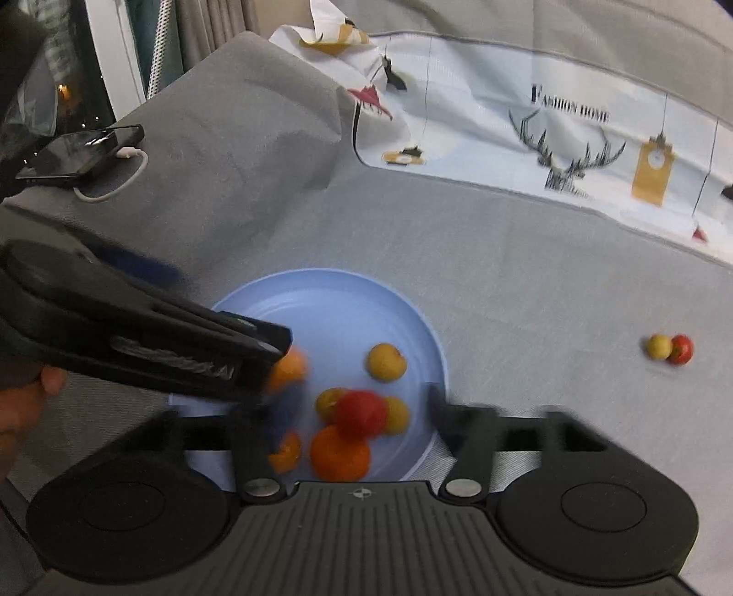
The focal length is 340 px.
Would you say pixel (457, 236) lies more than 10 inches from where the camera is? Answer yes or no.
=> yes
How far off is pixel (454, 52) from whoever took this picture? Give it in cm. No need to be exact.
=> 39 centimeters
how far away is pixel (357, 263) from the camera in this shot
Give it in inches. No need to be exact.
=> 13 inches
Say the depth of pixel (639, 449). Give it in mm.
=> 187 millimeters
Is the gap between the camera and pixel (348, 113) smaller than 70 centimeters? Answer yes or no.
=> yes
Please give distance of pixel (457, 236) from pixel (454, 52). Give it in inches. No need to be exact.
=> 12 inches
